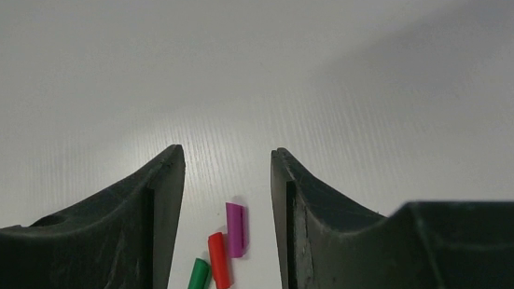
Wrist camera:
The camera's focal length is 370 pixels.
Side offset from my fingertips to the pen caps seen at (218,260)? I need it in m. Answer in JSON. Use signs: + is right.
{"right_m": -0.014}

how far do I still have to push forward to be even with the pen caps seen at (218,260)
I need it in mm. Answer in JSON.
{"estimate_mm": 8}

